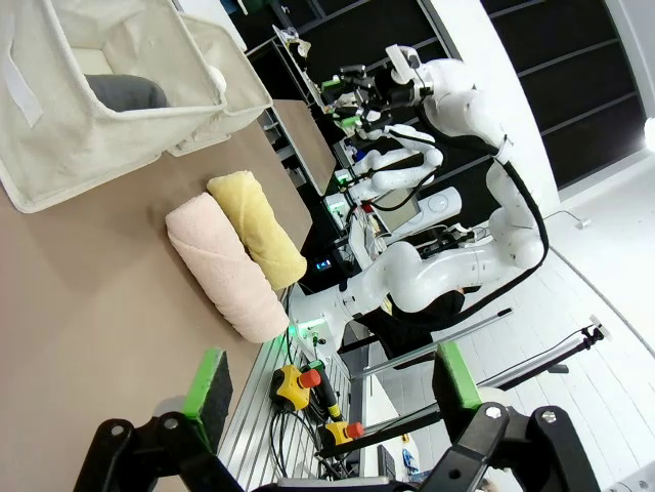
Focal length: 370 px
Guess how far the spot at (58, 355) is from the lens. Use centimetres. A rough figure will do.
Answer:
Approx. 24 cm
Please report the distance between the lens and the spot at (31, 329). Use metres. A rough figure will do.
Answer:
Approx. 0.22 m
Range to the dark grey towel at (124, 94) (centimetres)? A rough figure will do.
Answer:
Approx. 35 cm
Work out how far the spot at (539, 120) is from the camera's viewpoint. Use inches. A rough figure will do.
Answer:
Approx. 154 in
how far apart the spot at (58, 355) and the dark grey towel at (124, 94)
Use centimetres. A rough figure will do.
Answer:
Approx. 28 cm
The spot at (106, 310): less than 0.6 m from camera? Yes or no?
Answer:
Yes
